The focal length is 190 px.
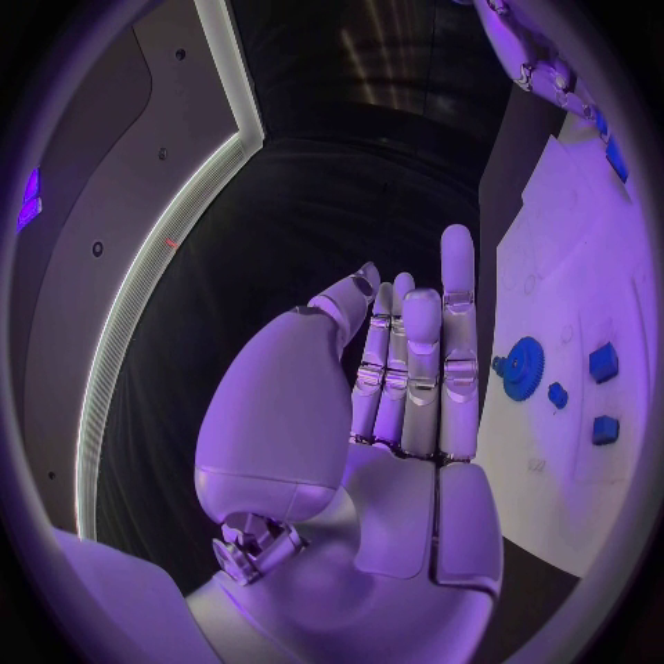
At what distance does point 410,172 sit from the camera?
765 mm

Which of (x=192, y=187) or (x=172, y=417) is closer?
(x=172, y=417)

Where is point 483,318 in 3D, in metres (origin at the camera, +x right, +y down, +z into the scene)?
(0.284, -0.020, 0.287)

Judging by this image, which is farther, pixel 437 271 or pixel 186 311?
pixel 186 311

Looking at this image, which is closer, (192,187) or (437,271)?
(437,271)

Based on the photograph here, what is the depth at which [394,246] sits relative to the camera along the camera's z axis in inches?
25.84

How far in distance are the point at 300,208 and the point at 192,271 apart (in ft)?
2.217

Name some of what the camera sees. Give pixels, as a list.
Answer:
- gear (522, 370)

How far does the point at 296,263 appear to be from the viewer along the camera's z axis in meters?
0.718

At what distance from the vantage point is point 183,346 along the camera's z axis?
73.2 centimetres

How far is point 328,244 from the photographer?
0.715 metres

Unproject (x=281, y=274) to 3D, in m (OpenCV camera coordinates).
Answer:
(-0.210, -0.184, 0.718)

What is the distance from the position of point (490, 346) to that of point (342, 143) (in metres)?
1.205

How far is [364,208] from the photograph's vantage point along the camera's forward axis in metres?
0.736

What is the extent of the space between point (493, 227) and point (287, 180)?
3.293 ft

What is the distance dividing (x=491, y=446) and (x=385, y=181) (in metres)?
0.915

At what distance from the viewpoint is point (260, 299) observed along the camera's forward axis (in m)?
0.705

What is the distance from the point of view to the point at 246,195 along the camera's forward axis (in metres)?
0.958
